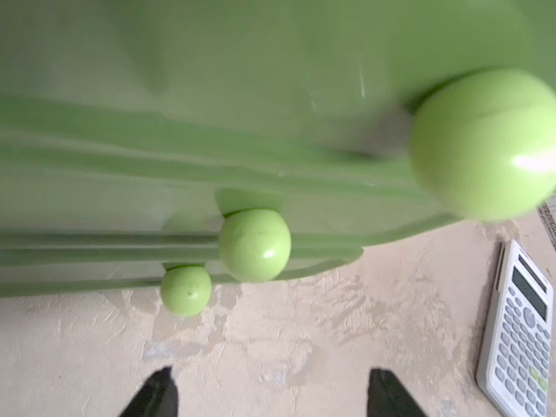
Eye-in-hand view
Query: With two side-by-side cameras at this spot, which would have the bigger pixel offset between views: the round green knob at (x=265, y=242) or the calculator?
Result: the round green knob
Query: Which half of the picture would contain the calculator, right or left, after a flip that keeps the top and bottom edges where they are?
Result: left
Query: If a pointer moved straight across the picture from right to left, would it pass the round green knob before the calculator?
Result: no
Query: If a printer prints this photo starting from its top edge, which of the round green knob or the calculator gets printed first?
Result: the round green knob
